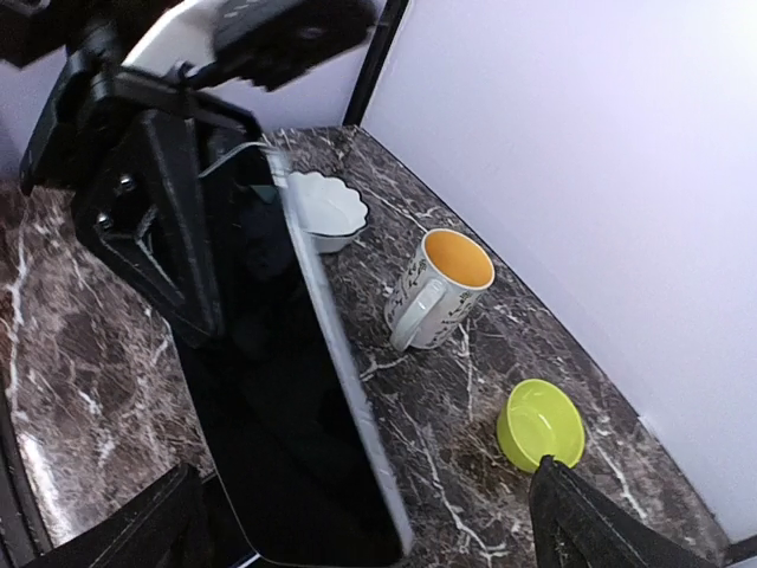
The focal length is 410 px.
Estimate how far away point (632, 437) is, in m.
0.496
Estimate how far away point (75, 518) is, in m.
0.230
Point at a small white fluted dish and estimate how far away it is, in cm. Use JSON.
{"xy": [332, 210], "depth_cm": 55.2}
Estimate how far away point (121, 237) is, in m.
0.136
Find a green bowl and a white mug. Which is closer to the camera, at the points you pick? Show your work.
Green bowl: at (539, 425), depth ≈ 43.9 cm
White mug: at (451, 292), depth ≈ 39.6 cm
Comparison: 39.6 < 43.9
Answer: white mug
